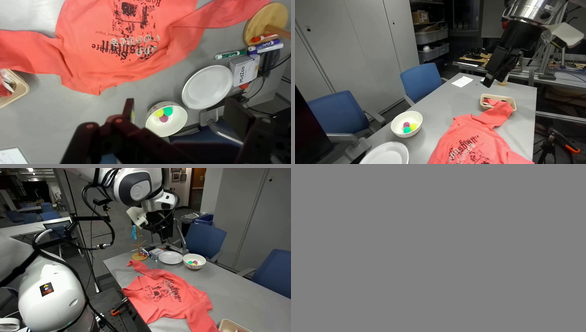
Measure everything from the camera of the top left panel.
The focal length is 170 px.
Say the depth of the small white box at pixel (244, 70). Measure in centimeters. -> Looks like 66.9 cm.
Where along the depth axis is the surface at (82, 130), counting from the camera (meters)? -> Roughly 0.104 m.
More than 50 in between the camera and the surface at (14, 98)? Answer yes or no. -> No
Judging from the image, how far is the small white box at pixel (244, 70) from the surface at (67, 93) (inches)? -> About 26.8 in apart.
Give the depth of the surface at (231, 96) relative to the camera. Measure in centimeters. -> Around 78.5 cm.
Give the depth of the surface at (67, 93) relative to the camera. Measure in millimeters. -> Approximately 583 mm.
